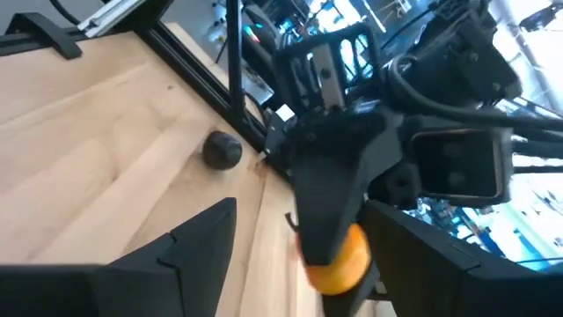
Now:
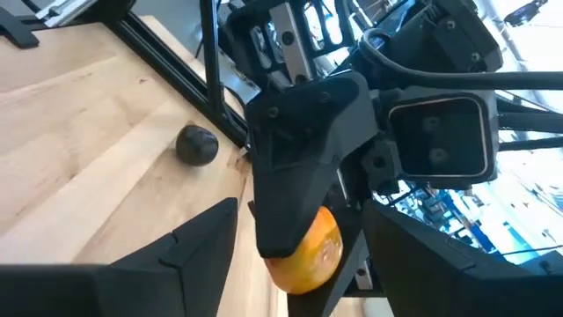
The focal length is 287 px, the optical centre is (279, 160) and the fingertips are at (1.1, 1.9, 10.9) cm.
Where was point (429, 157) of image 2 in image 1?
[448, 179]
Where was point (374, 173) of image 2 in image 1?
[396, 191]
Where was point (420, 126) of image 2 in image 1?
[441, 150]
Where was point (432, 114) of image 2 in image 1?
[452, 140]
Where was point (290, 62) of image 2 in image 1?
[327, 93]
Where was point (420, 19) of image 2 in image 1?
[445, 49]
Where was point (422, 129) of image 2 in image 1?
[442, 153]
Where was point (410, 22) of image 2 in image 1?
[434, 47]
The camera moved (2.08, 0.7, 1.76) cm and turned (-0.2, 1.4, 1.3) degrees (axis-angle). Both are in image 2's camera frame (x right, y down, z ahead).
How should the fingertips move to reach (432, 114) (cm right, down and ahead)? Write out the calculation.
Match in image 1: (452, 140)
Lens distortion: small, but the parallax is too slight for a reliable depth
Estimated depth: about 14.3 cm
Right of the camera = (x - centre x) * depth / focal length = (432 - 279) * 14.3 / 287 = 7.6 cm
Down from the camera = (y - centre y) * depth / focal length = (114 - 160) * 14.3 / 287 = -2.3 cm
From the fingertips = (right, down, depth) - fingertips = (7.6, -2.3, 14.3) - (1.1, 1.9, 10.9) = (6.5, -4.2, 3.4) cm
Between the fingers? no
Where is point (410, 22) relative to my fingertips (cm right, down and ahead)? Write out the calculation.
Match in image 1: (434, 47)
Lens distortion: small
Without the rotation = (434, 47) rotated by (0.2, -1.4, -1.3) degrees = (423, 44)
Disparity in y = 44 - 22 = 22 px
Pixels from centre = 44 - 160 = -116 px
Depth = (focal length * move down - pixels from centre * move ahead) / disparity = (287 * 0.7 - (-116) * 1.76) / 22 = (200.9 - (-204.16)) / 22 = 405.06 / 22 = 18.4 cm
Right of the camera: about 8.5 cm
Down from the camera: about -9.0 cm
From the fingertips = (right, down, depth) - fingertips = (8.5, -9.0, 18.4) - (1.1, 1.9, 10.9) = (7.4, -10.9, 7.5) cm
Between the fingers? no
